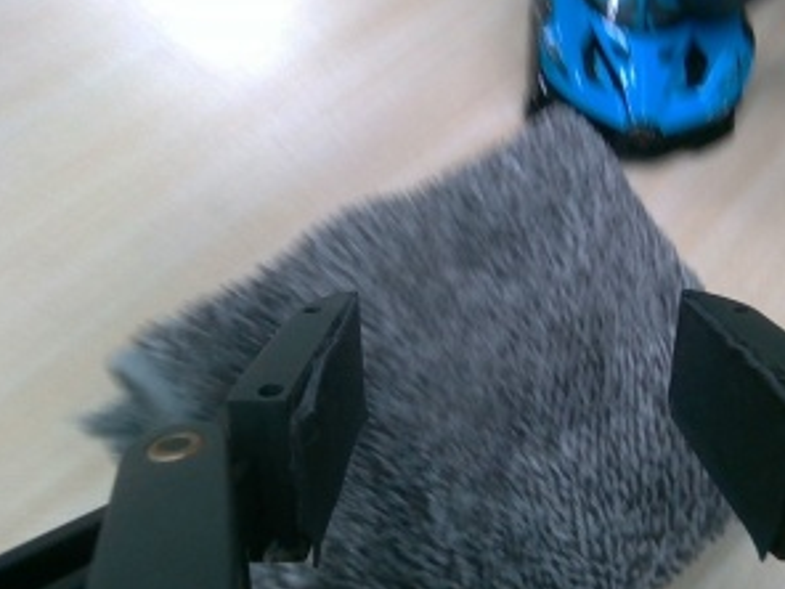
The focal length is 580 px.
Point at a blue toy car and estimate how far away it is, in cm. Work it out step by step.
Location: (643, 62)
Opposite edges: (534, 66), (751, 66)
Size in the image = 751 - 534 = 217 px
True size ≈ 6.4 cm
Distance = focal length · true size / size in the image = 580 · 6.4 / 217 = 17.1 cm
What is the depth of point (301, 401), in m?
0.07
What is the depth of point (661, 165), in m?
0.18
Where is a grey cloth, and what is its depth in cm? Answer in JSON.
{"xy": [534, 502], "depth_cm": 13.4}
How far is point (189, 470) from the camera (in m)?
0.06
